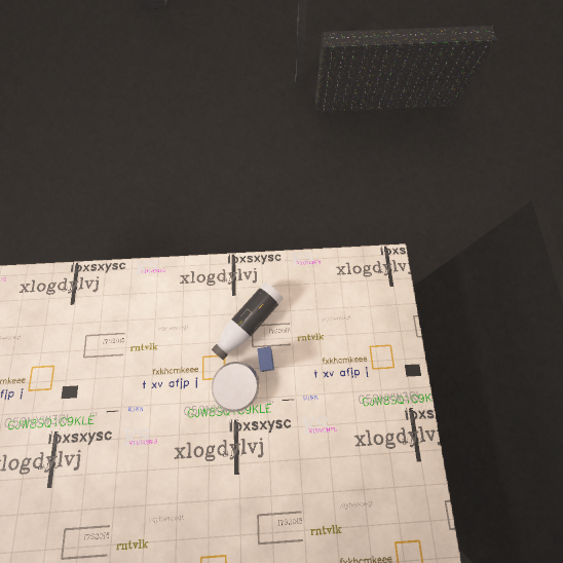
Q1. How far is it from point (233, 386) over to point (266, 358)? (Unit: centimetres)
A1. Roughly 8.3 cm

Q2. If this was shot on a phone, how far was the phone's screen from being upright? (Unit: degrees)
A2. Roughly 74°

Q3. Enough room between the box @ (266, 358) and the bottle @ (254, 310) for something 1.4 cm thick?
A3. Yes

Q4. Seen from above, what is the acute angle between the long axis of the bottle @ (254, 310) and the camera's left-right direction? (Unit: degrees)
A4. Roughly 50°

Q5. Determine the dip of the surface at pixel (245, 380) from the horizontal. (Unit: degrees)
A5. Roughly 0°

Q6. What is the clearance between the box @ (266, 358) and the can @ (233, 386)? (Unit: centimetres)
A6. Roughly 1.0 cm

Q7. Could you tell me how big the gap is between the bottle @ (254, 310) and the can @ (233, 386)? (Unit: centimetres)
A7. Roughly 0.9 cm

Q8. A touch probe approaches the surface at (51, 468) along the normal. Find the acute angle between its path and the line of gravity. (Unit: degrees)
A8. Roughly 0°

